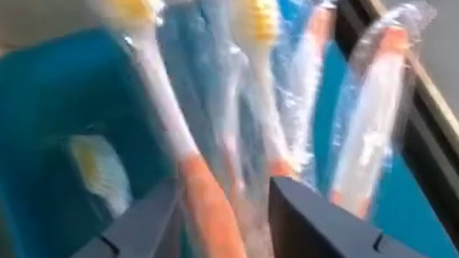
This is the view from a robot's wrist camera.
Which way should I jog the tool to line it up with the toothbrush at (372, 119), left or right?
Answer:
I'd say right.
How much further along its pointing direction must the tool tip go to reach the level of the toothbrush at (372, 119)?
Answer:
Approximately 4.7 centimetres.
